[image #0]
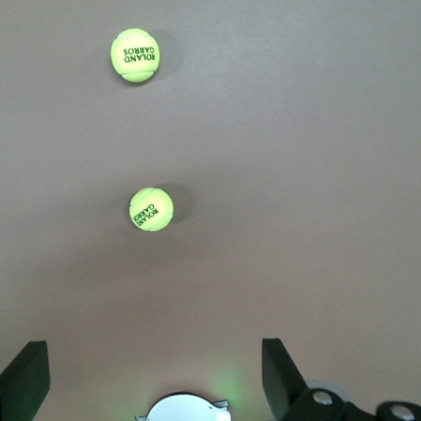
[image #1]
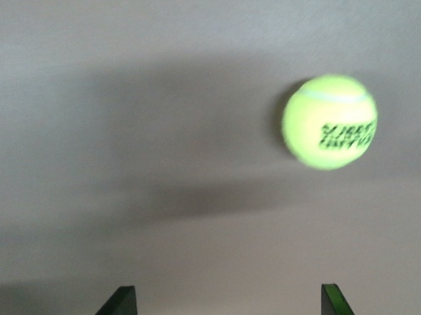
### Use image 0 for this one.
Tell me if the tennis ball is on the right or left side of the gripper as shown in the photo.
Left.

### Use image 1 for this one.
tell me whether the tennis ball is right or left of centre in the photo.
Right.

